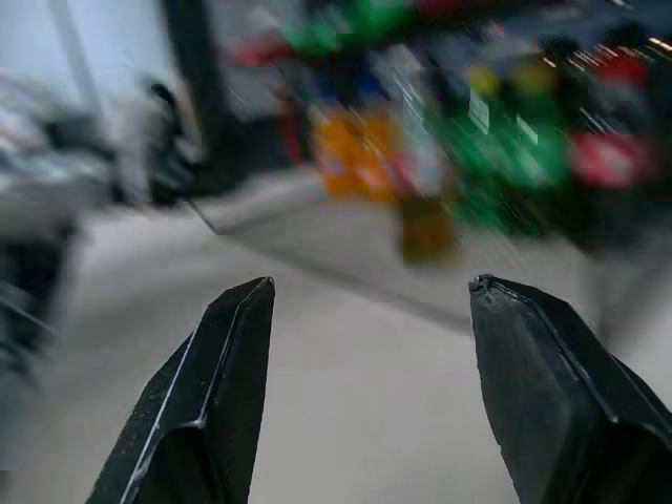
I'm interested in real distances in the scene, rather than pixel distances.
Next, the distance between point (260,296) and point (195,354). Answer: 2.2 cm.
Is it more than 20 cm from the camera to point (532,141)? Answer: Yes.
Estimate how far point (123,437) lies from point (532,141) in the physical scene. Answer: 38.7 cm.
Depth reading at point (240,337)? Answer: 7.2 cm.
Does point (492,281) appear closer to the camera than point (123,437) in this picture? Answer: No.
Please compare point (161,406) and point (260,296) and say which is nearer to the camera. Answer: Point (161,406).
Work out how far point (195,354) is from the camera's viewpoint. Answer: 6.7 cm.
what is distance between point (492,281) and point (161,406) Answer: 6.9 cm.
